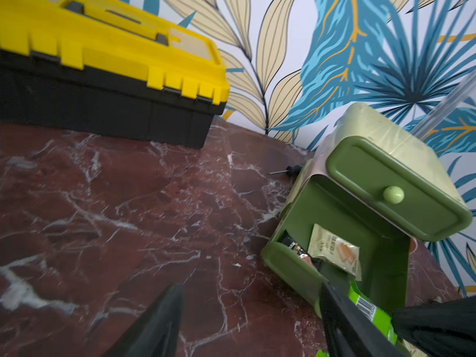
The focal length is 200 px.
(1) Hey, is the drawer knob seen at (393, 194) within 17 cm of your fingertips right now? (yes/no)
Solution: no
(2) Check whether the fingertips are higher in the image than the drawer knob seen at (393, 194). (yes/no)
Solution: no
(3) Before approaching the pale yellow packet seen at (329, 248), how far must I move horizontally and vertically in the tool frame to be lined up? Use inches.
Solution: 5.0 to the right, 5.9 down
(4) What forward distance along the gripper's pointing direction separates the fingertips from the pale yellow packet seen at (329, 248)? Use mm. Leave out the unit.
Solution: 175
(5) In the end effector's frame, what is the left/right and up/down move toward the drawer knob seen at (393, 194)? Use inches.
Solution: 7.8 to the right, 2.2 down
